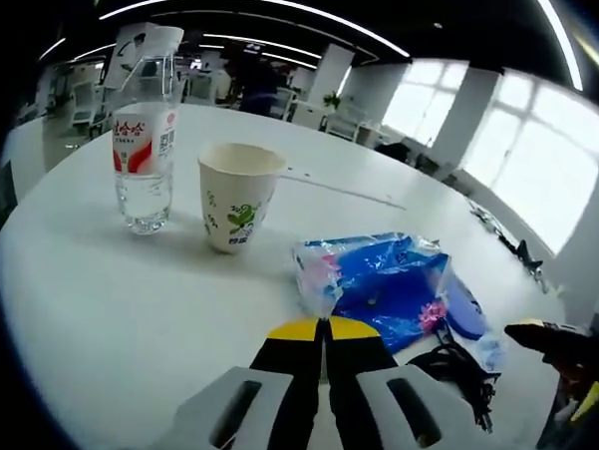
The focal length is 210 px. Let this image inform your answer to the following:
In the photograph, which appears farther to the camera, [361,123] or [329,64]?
[329,64]

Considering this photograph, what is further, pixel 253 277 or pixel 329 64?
pixel 329 64

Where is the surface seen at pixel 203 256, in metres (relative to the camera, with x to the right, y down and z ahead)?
(-0.083, 0.027, 0.169)

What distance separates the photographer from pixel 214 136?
430mm

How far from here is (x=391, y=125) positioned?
3.615 meters

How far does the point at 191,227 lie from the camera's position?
0.626 feet

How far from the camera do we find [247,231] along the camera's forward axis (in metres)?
0.173

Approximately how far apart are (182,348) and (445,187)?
130.0 cm

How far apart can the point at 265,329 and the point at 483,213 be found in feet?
4.159

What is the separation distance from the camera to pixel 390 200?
43.0 cm

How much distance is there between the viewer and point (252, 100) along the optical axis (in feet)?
6.733

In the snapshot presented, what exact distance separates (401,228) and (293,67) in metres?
6.198

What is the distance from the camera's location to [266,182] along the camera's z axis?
148 millimetres

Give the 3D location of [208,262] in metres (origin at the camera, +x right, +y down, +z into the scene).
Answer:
(-0.077, 0.032, 0.166)

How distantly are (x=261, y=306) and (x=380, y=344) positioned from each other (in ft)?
0.325

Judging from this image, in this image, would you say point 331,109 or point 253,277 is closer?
point 253,277

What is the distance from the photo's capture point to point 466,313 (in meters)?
0.182

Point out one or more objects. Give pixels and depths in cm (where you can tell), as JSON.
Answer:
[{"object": "white tabletop", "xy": [127, 310]}, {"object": "clear water bottle", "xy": [145, 142]}, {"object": "blue plastic packet", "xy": [381, 282], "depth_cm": 14.1}, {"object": "paper cup", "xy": [236, 197], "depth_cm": 14.4}, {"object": "black cable", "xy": [460, 371]}]
